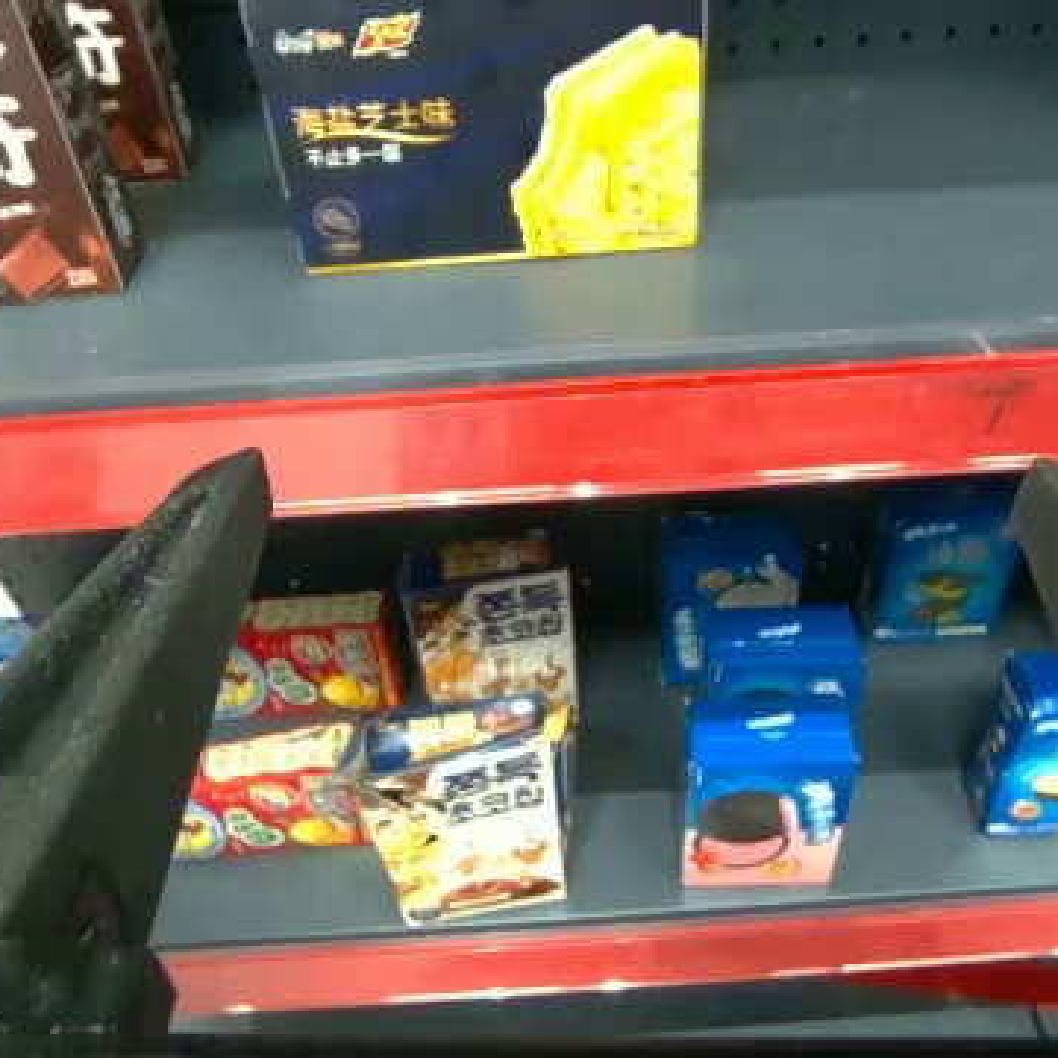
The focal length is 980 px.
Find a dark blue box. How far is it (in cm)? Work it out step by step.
Location: (483, 133)
Edges: (271, 136), (703, 136)
Size in the image = 703 - 271 = 432 px
Real size ≈ 15.5 cm
Distance from the camera = focal length · real size / size in the image = 980 · 15.5 / 432 = 35.2 cm
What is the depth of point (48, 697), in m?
0.090
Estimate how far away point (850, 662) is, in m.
0.589
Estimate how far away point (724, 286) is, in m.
0.366
